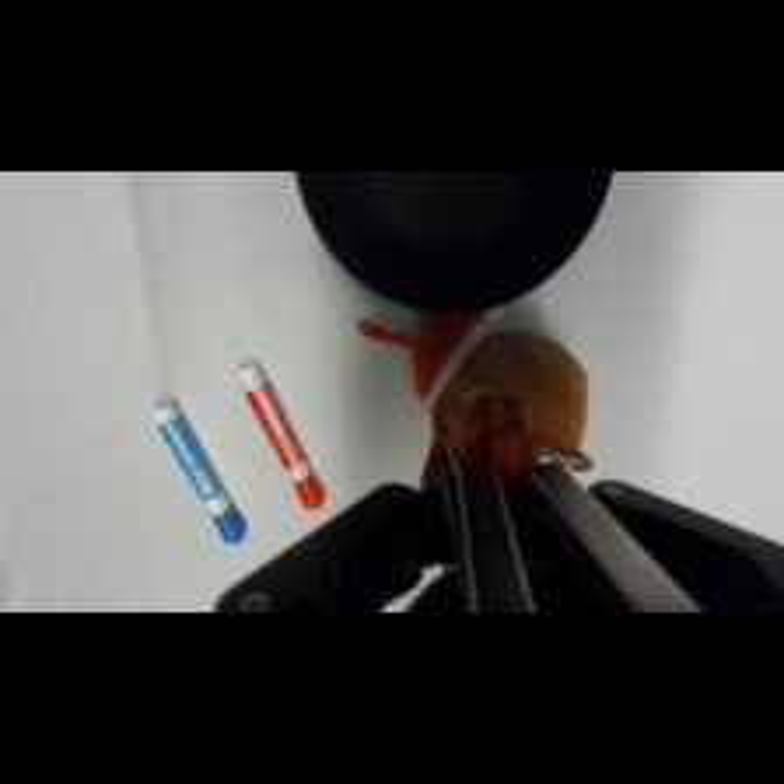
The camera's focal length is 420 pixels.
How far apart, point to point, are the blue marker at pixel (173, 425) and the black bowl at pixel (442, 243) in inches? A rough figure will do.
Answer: About 9 in.
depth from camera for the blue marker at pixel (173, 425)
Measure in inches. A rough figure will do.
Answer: About 13 in.
